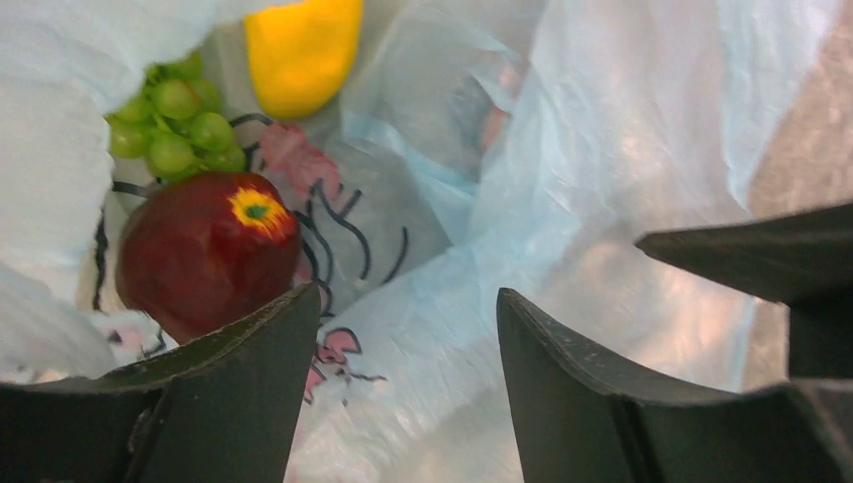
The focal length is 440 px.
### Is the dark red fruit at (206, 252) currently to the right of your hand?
no

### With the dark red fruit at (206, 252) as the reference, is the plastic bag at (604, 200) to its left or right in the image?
right

